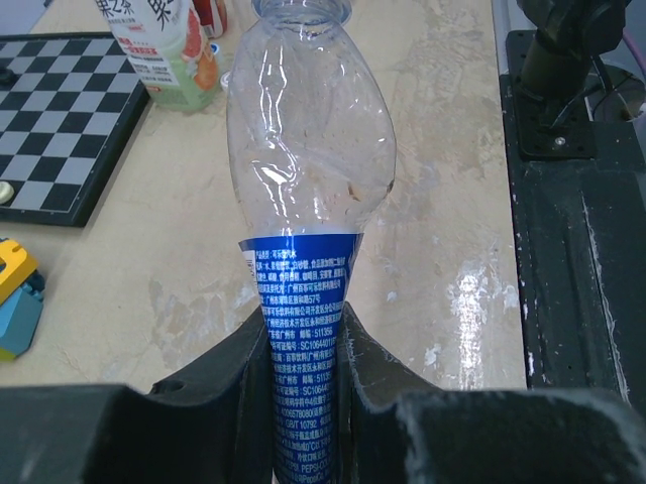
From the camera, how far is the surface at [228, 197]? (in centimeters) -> 41.6 cm
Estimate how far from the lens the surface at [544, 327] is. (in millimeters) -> 314 mm
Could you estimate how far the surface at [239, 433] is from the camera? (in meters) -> 0.075 m
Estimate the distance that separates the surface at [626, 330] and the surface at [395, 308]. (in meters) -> 0.178 m
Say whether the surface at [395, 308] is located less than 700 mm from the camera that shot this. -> yes
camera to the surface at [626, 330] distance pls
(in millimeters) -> 302 mm
